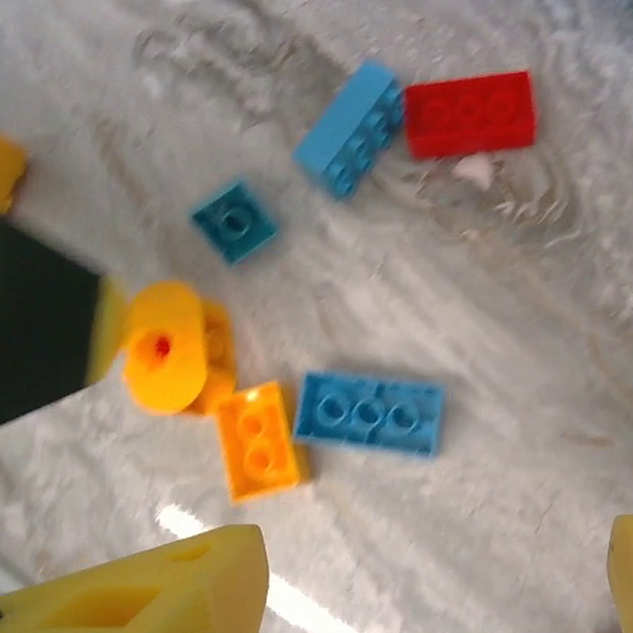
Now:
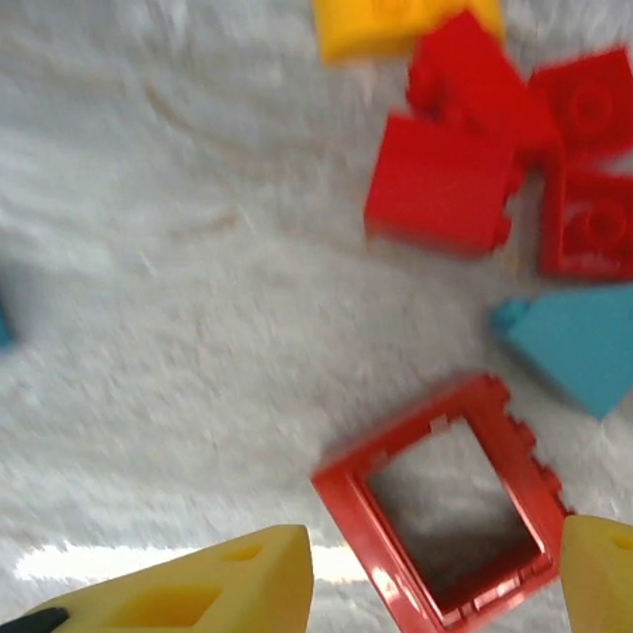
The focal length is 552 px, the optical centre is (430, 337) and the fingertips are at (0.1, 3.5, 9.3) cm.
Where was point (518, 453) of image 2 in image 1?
out of view
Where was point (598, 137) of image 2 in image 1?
out of view
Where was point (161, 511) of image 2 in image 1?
[466, 612]
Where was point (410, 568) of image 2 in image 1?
out of view
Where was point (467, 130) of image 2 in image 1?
out of view
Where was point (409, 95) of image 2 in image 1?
out of view
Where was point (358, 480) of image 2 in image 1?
out of view
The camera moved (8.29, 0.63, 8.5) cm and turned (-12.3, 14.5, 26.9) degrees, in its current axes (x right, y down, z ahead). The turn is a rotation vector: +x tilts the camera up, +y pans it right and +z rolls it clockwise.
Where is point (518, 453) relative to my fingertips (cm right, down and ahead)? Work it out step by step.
Match in image 1: out of view, so can't triangulate
Estimated depth ≈ 16.1 cm
Right of the camera = (x - centre x) · depth / focal length = (518 - 430) · 16.1 / 552 = 2.6 cm
Down from the camera = (y - centre y) · depth / focal length = (453 - 337) · 16.1 / 552 = 3.4 cm
Offset = (right, down, depth) - fingertips = (2.6, 3.4, 16.1) - (0.1, 3.5, 9.3) = (2.5, -0.1, 6.8) cm
Would the fingertips close on that exact spot? no
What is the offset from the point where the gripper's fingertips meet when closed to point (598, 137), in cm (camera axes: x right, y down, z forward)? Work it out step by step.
Match in image 1: out of view, so can't triangulate
Estimated depth ≈ 17.0 cm
Right of the camera = (x - centre x) · depth / focal length = (598 - 430) · 17.0 / 552 = 5.2 cm
Down from the camera = (y - centre y) · depth / focal length = (137 - 337) · 17.0 / 552 = -6.2 cm
Offset = (right, down, depth) - fingertips = (5.2, -6.2, 17.0) - (0.1, 3.5, 9.3) = (5.1, -9.7, 7.7) cm
Would the fingertips close on that exact spot? no
